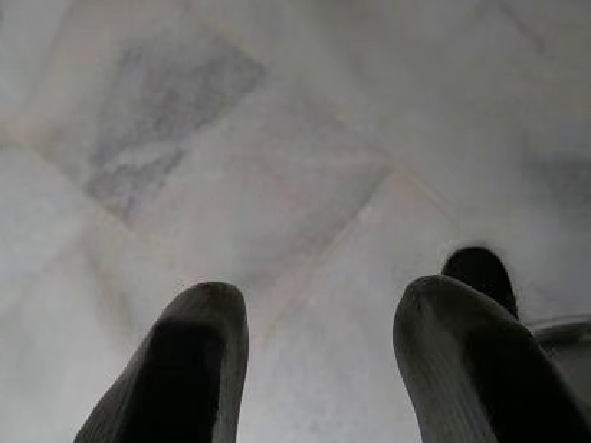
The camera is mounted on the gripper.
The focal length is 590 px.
1. Q: distance between point (275,207) and point (542,200)?
(1) 29 centimetres
(2) 62 centimetres
(3) 14 centimetres
(4) 131 centimetres
(1) 29 centimetres
2. At what distance from the camera does point (450,253) appear?
(1) 44 centimetres
(2) 64 centimetres
(2) 64 centimetres
3. Measure how far point (475,102) and point (450,253) are from each other.
(1) 11 centimetres
(2) 16 centimetres
(3) 24 centimetres
(2) 16 centimetres
4. Does point (475,102) fall at a range of less than 40 centimetres from the camera?
(1) No
(2) Yes
(1) No
5. For this image, determine the depth of point (432,177).
(1) 38 centimetres
(2) 110 centimetres
(3) 65 centimetres
(4) 188 centimetres
(3) 65 centimetres
6. Point (288,271) is how far from point (156,85)?
(1) 57 centimetres
(2) 117 centimetres
(3) 14 centimetres
(4) 28 centimetres
(4) 28 centimetres
7. Is point (288,271) in excess of 30 centimetres from the lens?
(1) Yes
(2) No
(1) Yes
